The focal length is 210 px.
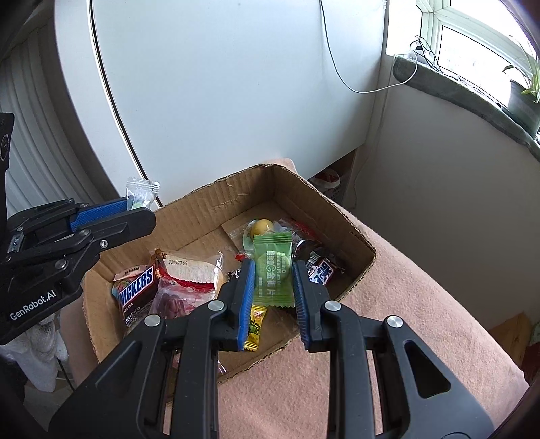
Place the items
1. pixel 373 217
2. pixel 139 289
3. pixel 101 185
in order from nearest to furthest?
pixel 139 289 → pixel 101 185 → pixel 373 217

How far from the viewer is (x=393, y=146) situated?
541mm

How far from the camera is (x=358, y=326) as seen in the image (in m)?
0.064

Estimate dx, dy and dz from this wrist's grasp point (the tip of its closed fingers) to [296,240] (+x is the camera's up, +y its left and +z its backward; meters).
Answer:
(0.010, -0.024, -0.074)

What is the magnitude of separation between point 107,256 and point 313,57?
0.422 metres

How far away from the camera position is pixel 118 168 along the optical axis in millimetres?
187

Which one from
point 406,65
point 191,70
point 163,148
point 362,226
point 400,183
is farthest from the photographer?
point 400,183

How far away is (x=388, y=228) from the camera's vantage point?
2.319ft

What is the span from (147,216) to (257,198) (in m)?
0.166

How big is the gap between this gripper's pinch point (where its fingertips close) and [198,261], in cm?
8.4

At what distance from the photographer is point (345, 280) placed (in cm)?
19.8

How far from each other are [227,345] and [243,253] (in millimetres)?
162

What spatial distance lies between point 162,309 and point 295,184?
0.178 meters

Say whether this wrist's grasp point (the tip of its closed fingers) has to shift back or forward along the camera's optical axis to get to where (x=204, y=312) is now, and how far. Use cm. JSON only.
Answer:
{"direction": "back", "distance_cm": 5.7}

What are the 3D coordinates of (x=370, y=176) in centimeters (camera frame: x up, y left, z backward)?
(13.3, -35.4, -67.7)

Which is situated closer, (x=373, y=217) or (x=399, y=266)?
(x=399, y=266)

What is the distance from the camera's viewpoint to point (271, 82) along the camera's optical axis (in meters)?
0.270

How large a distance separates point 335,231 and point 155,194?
0.166m

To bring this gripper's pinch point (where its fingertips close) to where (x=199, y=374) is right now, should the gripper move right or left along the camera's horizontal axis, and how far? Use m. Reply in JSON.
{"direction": "left", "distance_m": 0.022}

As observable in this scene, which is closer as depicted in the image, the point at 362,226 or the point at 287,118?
the point at 362,226

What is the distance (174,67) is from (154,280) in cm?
21.8

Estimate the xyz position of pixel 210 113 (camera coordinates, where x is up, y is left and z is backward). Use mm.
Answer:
(130, 79, -241)

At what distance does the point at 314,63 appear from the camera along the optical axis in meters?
0.293

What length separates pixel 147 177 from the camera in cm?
23.0

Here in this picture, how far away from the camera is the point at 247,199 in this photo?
26.0cm

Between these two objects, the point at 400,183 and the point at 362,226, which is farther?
the point at 400,183

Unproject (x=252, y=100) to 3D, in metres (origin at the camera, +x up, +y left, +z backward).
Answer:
(0.165, 0.027, -0.270)
